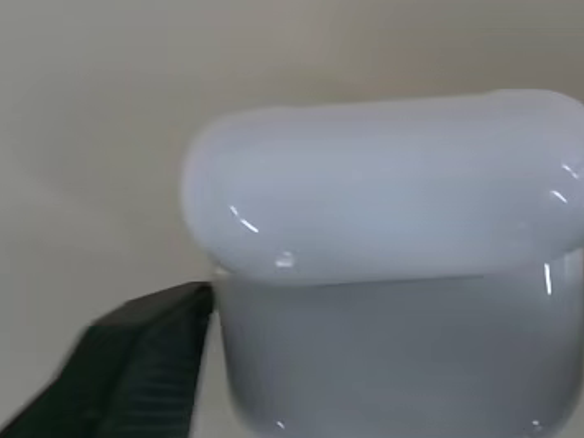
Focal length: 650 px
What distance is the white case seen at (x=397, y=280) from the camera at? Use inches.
3.1 inches.
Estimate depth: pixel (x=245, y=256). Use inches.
3.1 inches.
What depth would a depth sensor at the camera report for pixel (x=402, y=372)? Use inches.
3.3 inches.
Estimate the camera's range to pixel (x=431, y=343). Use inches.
3.3 inches.
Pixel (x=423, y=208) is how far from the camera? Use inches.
2.7 inches.
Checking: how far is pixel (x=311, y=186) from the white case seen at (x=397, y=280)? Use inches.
0.7 inches.
